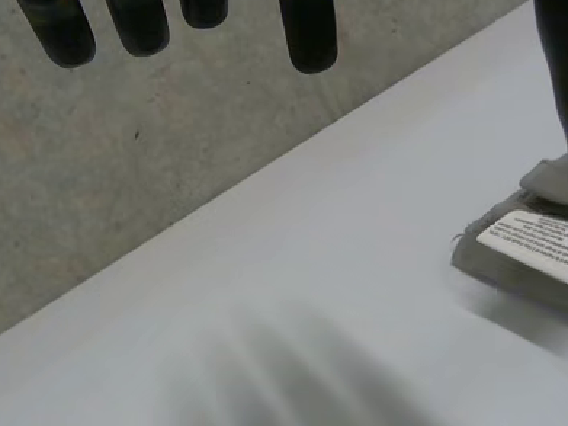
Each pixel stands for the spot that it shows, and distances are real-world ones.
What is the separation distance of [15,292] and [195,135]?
237mm

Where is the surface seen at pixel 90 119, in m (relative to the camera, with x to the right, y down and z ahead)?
(-0.189, -0.091, 0.568)

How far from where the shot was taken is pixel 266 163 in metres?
0.64

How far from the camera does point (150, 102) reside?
0.58m

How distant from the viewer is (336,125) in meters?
0.64

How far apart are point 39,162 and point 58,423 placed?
0.28 meters

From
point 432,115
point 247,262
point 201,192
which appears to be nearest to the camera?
point 247,262

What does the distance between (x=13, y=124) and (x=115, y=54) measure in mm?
116

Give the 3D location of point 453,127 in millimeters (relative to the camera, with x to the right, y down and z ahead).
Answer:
(142, -72, 469)

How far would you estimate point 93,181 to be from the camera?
57.9cm

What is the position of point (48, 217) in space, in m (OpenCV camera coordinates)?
(-0.231, 0.004, 0.571)

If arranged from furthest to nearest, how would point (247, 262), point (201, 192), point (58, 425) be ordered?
1. point (201, 192)
2. point (247, 262)
3. point (58, 425)

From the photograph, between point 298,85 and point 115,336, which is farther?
point 298,85

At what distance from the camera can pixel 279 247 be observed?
43.2cm

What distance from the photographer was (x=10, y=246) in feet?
1.85

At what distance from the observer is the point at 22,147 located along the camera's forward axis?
0.55 metres

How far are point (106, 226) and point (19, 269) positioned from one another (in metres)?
0.09

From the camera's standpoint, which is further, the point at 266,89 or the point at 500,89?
the point at 266,89

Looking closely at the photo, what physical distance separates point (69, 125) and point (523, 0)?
576 mm

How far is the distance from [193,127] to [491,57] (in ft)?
1.05

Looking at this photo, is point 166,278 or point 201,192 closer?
point 166,278

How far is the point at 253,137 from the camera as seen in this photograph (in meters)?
0.63

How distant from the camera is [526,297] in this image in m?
0.27
